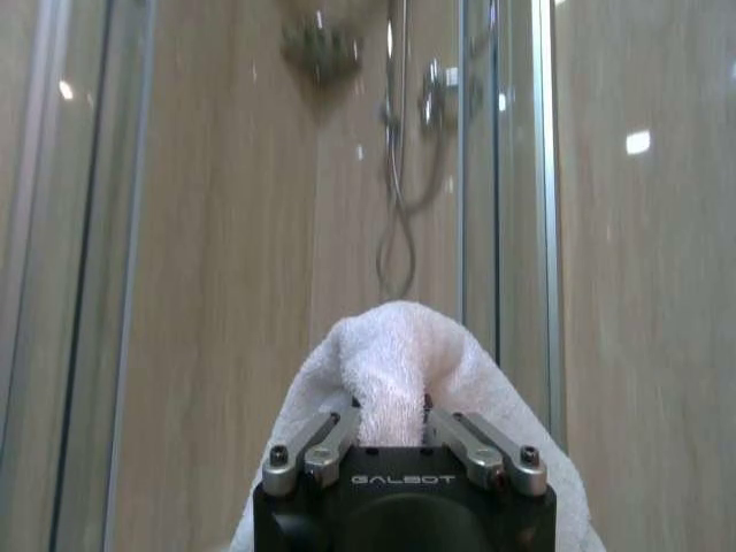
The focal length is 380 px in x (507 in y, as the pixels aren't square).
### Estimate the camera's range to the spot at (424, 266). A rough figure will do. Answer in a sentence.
It's about 47 inches away.

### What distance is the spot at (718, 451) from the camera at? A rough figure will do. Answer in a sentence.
I'd say 29 inches.

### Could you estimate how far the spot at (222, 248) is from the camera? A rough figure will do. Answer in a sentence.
The camera is 47 inches from the spot at (222, 248).

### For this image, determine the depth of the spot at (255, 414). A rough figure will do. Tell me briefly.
50 inches or so.

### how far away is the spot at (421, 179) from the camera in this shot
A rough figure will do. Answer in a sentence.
That's 49 inches.

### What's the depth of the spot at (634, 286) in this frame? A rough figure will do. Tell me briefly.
Around 34 inches.

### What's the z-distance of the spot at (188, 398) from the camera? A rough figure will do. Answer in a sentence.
That's 41 inches.

